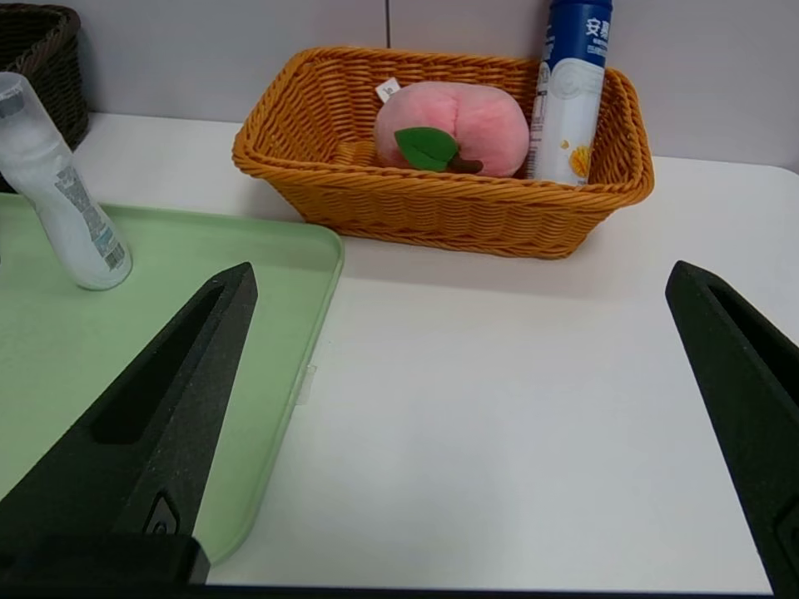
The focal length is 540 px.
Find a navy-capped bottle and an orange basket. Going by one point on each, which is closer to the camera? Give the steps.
Navy-capped bottle: at (569, 69), depth ≈ 39.8 cm
Orange basket: at (303, 142), depth ≈ 47.1 cm
Comparison: 39.8 < 47.1
Closer: navy-capped bottle
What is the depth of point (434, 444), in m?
0.32
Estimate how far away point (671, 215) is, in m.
0.47
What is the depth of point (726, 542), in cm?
28.4
